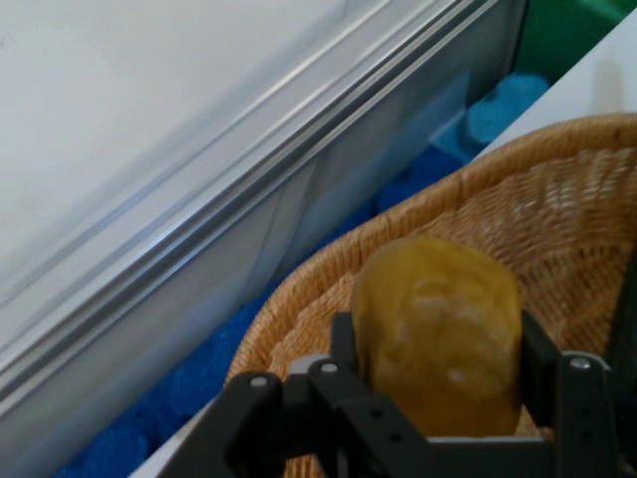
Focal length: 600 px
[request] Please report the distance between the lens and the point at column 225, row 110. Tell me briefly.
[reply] Along the camera's viewing axis, the point at column 225, row 110 is 20.1 inches out.
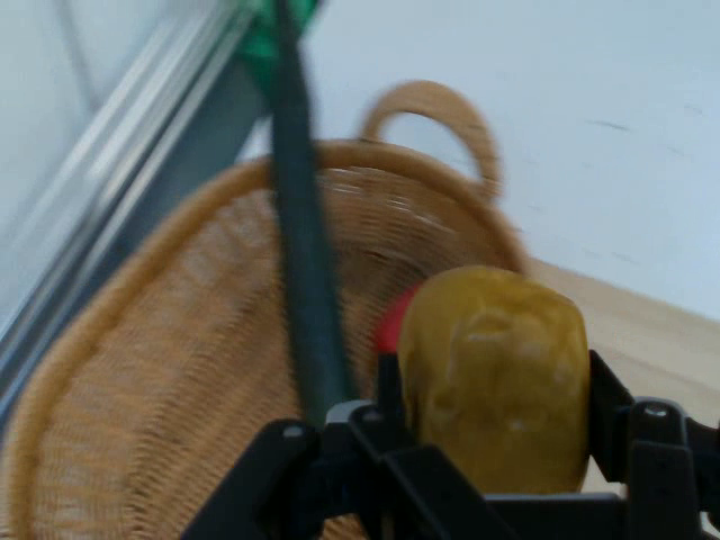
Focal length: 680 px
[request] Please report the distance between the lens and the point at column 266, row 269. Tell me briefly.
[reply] Along the camera's viewing axis, the point at column 266, row 269 is 19.5 inches out.
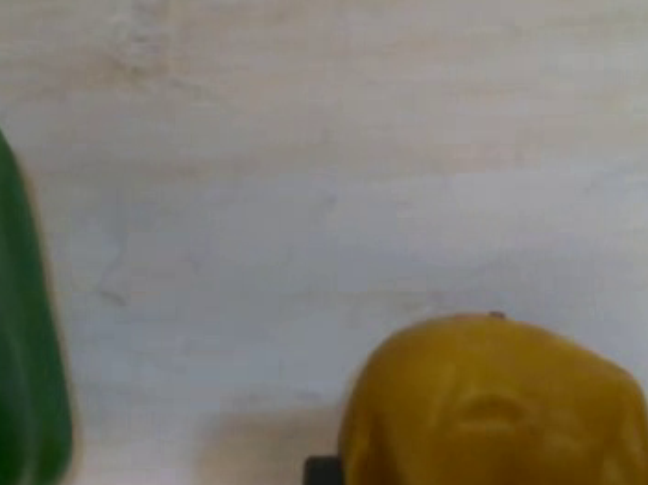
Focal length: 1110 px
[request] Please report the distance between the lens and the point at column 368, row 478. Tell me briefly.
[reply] Along the camera's viewing axis, the point at column 368, row 478 is 7.1 inches out.
